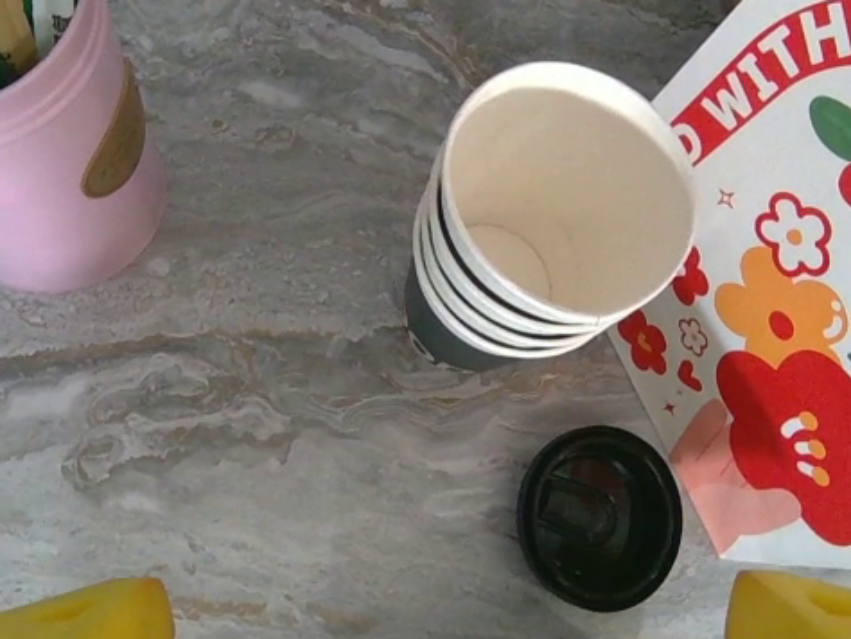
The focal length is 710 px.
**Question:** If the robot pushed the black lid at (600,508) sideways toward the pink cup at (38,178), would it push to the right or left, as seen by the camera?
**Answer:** left

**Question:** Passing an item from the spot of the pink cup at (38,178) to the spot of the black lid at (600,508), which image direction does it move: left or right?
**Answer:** right

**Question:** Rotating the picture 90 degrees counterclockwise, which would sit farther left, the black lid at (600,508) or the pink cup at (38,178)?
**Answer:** the pink cup

